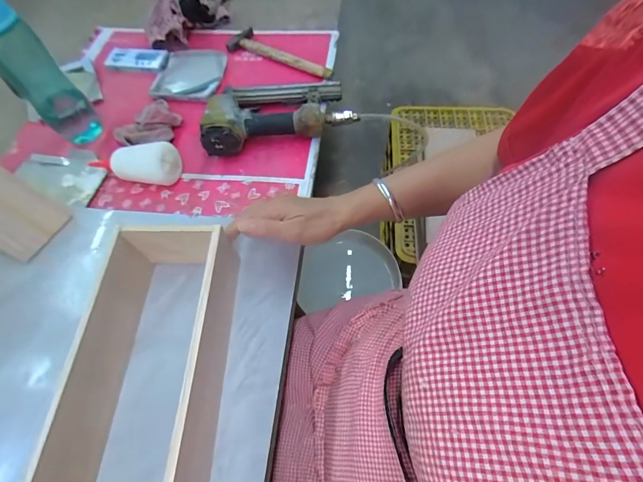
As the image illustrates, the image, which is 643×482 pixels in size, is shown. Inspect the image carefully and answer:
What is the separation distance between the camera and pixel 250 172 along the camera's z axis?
21.80 inches

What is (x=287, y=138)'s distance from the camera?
22.62 inches

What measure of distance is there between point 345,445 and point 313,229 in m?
0.235

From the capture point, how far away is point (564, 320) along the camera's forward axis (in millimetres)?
162

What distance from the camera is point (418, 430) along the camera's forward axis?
199mm

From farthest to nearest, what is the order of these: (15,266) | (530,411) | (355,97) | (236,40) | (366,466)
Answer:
(355,97)
(236,40)
(15,266)
(366,466)
(530,411)

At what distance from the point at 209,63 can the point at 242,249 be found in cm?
44.9

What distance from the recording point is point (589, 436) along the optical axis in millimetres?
140

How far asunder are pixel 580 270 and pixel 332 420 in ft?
1.103

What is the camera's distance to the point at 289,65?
68.0 centimetres

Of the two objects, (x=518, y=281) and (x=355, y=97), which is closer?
(x=518, y=281)

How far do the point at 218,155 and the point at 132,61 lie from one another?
1.143ft

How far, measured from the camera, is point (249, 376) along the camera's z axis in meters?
0.392

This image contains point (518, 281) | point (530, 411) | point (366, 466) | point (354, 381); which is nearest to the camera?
point (530, 411)

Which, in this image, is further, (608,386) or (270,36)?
(270,36)

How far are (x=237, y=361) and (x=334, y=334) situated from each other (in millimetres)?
137

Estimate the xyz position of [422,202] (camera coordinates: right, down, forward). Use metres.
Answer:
(0.118, -0.045, 0.401)

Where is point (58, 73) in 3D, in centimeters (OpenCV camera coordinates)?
(-43.2, -27.5, 56.4)

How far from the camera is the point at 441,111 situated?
45.34 inches

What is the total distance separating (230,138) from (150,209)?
17.0 centimetres

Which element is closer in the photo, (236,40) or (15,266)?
(15,266)

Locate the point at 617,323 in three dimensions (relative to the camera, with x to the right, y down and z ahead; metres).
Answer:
(0.124, 0.034, 0.143)

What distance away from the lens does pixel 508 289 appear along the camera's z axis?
186 mm
